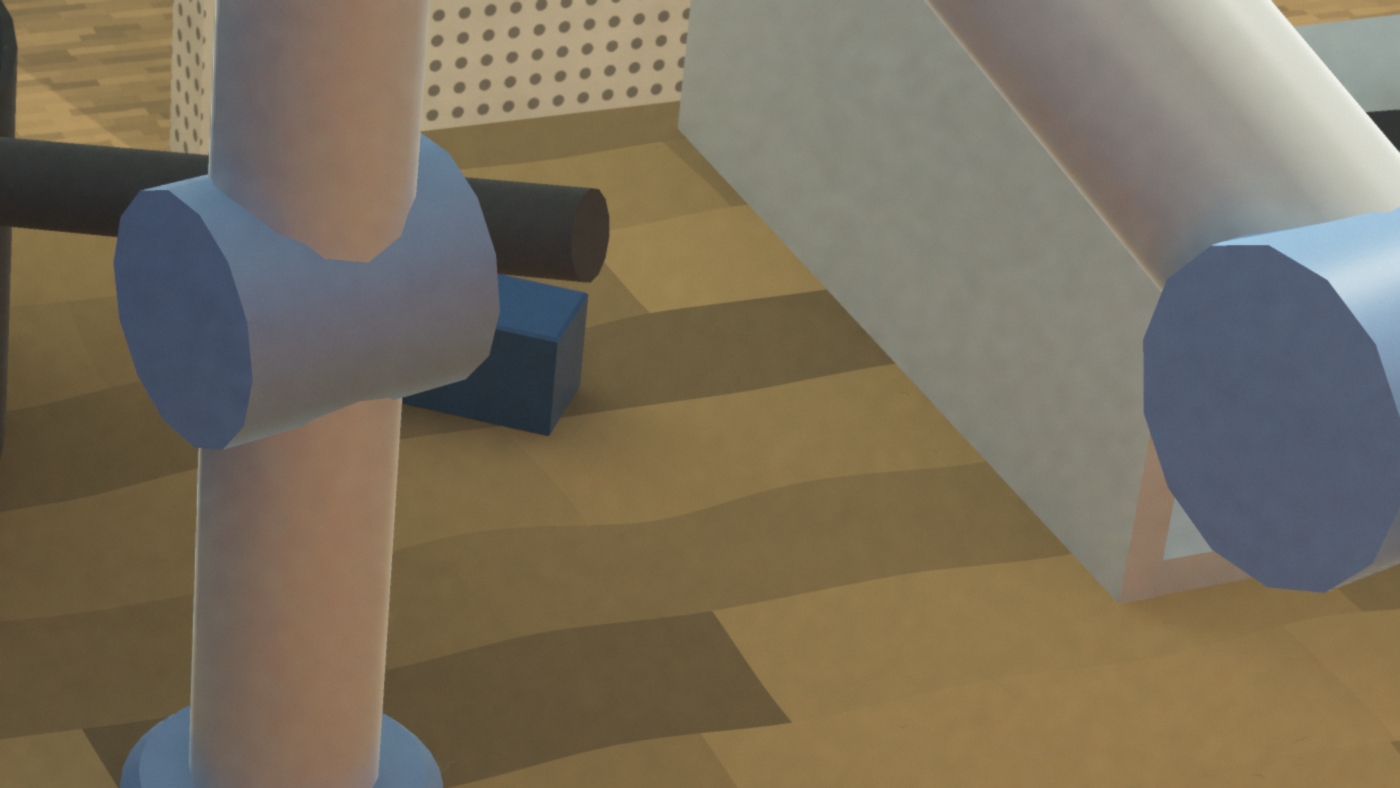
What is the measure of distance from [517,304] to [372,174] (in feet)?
0.96

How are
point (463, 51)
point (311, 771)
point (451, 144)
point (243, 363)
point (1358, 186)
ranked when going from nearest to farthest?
point (1358, 186)
point (243, 363)
point (311, 771)
point (451, 144)
point (463, 51)

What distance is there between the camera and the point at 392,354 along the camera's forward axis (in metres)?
0.75

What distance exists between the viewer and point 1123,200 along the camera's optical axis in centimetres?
57.6

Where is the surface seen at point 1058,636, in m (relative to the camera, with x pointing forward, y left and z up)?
(0.965, -0.093, -0.063)

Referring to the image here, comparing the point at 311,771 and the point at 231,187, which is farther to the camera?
the point at 311,771

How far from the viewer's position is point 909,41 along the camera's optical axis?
1045 millimetres

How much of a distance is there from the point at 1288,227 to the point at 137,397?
52.5cm

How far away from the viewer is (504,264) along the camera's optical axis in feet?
2.77

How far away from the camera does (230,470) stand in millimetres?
767

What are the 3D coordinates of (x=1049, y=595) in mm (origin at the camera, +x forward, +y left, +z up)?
(982, -92, -53)

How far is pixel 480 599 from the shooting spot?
95.5cm

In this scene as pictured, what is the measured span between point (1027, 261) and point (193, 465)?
0.757 ft

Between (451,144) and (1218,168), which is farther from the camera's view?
(451,144)

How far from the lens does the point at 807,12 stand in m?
1.10

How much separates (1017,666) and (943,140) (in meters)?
0.16

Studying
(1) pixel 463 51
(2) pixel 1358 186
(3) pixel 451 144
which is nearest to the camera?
(2) pixel 1358 186

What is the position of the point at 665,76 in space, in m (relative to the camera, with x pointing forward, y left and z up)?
(2.547, 0.024, 0.218)

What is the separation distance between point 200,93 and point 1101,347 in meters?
1.50

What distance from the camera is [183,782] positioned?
0.82 m

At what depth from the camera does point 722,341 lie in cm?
108.2

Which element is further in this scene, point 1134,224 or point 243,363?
point 243,363

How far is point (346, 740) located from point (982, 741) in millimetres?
188
